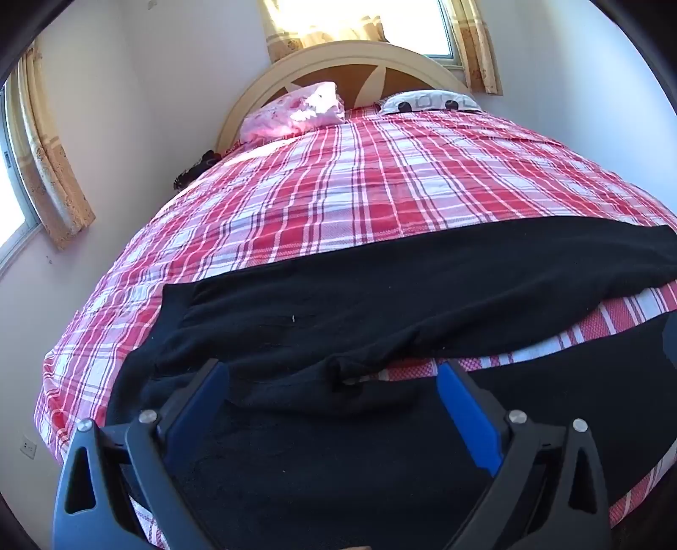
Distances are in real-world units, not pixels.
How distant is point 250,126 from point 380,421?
4.290ft

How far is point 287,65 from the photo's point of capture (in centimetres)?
110.5

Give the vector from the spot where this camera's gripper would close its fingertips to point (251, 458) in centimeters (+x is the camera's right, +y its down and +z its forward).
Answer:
(-5.0, 7.5, 0.3)

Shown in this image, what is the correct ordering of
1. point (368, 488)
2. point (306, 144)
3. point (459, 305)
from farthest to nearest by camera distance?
point (306, 144) → point (459, 305) → point (368, 488)

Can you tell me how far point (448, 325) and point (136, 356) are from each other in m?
0.289

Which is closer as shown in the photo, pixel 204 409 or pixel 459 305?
pixel 204 409

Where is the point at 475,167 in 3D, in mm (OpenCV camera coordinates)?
(266, -220, 385)

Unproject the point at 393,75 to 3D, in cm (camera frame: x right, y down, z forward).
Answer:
(37.1, -125.4, 112.3)

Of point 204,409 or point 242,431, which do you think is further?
point 242,431

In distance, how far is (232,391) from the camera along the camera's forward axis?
0.572 feet

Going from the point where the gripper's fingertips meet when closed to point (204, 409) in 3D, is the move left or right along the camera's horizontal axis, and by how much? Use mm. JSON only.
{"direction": "left", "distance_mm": 47}

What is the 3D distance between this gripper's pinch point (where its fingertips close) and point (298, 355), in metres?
0.065

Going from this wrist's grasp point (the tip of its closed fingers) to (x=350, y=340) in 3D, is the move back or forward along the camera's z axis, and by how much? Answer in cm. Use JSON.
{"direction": "forward", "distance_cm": 6.0}

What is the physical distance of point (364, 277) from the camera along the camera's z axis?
236mm

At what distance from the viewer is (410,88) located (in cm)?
116.7

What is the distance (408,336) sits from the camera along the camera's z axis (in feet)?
0.531

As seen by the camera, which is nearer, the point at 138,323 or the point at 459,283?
the point at 459,283

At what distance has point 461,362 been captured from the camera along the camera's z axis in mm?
150

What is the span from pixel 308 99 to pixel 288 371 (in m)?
1.202

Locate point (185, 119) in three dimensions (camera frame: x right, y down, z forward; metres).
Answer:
(-1.017, -1.169, 1.320)

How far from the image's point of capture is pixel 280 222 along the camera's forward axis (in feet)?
1.172

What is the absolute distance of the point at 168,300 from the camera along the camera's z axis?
0.269 metres

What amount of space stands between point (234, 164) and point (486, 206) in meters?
0.881

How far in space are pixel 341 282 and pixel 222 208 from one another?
0.362 meters

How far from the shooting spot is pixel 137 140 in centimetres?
114.6

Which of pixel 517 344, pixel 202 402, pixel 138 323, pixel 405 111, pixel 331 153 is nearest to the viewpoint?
pixel 202 402

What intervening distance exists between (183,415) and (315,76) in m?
1.685
